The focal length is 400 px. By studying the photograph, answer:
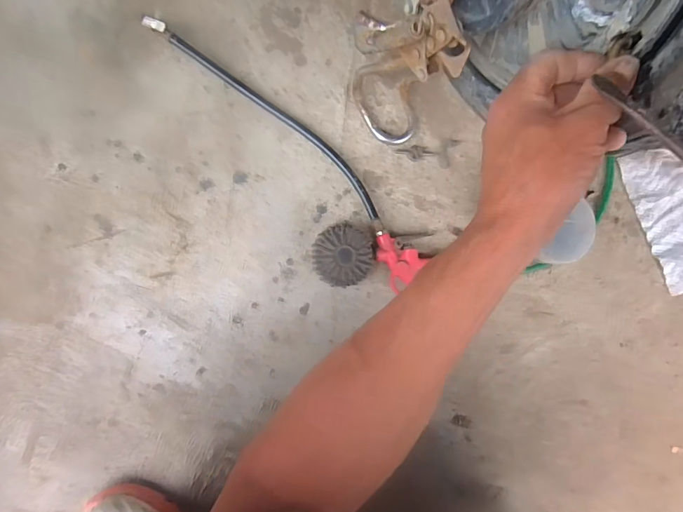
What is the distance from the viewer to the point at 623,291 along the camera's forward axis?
1.742 ft

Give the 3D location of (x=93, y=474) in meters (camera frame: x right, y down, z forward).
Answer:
(-0.296, 0.261, 0.478)

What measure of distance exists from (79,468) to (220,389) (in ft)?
0.628

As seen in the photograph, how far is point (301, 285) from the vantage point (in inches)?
18.91

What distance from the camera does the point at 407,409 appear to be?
10.29 inches

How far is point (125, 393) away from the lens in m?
0.471

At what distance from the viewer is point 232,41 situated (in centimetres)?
47.8

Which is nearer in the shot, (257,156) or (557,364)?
(257,156)

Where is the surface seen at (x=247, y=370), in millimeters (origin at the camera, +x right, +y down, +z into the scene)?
(-113, 137, 479)

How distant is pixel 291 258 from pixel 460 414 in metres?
0.294

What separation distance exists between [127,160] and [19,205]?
0.122 metres

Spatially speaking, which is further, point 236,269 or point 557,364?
point 557,364

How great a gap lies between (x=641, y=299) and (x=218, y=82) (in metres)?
0.611

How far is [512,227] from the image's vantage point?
0.243m

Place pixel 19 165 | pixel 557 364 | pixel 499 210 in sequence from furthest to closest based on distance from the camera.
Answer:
pixel 557 364 > pixel 19 165 > pixel 499 210

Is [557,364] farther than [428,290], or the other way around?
[557,364]

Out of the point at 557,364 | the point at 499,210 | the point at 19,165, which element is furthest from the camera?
the point at 557,364

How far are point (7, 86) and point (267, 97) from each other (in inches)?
11.08

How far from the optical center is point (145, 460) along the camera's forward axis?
0.484 m

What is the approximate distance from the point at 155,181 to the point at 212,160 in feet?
0.225

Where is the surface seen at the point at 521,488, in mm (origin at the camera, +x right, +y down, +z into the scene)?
(238, 307, 529)

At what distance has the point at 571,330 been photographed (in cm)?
52.2

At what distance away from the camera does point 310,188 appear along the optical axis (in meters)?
0.482
